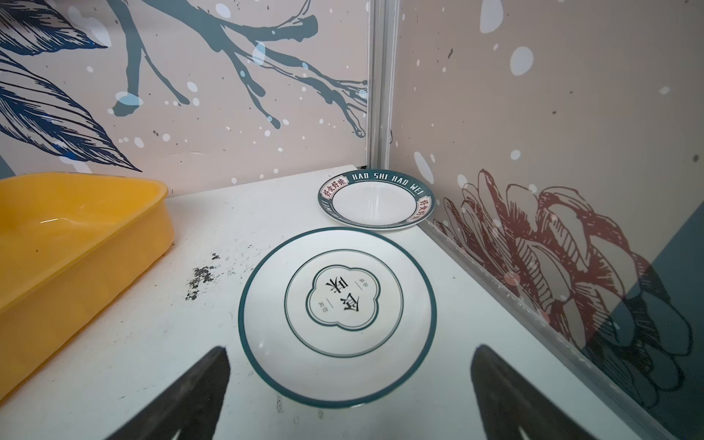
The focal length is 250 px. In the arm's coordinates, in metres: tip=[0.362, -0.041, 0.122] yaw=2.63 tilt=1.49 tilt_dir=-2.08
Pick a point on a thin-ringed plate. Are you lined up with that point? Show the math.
Thin-ringed plate: pixel (338, 315)
Where the gripper would land if it went straight down: below the image
Gap right in the image ≈ -0.011 m
Gap up in the image ≈ 0.103 m
Image right, in the arm's axes = (cos(yaw), sin(yaw)) = (cos(2.63), sin(2.63)) = (-0.872, 0.490)
Image up, in the arm's axes = (-sin(yaw), cos(yaw)) = (-0.490, -0.872)
Move = gap right × image right + gap up × image up = -0.011 × (-0.872, 0.490) + 0.103 × (-0.490, -0.872) = (-0.041, -0.095) m
New position = tip + move = (0.362, -0.041) + (-0.041, -0.095) = (0.321, -0.136) m
Length of the move = √((-0.041)² + (-0.095)²) = 0.103 m
Lined up (within 0.02 m)? 0.103 ≥ 0.02, so no
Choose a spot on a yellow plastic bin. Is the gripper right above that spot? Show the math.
Yellow plastic bin: pixel (86, 228)
Where the gripper would land if it went straight down: below the image
Gap right in the image ≈ -0.360 m
Gap up in the image ≈ 0.229 m
Image right, in the arm's axes = (cos(yaw), sin(yaw)) = (cos(2.63), sin(2.63)) = (-0.872, 0.490)
Image up, in the arm's axes = (-sin(yaw), cos(yaw)) = (-0.490, -0.872)
Move = gap right × image right + gap up × image up = -0.360 × (-0.872, 0.490) + 0.229 × (-0.490, -0.872) = (0.202, -0.376) m
New position = tip + move = (0.362, -0.041) + (0.202, -0.376) = (0.564, -0.417) m
Length of the move = √(0.202² + (-0.376)²) = 0.427 m
Lined up (within 0.02 m)? 0.427 ≥ 0.02, so no
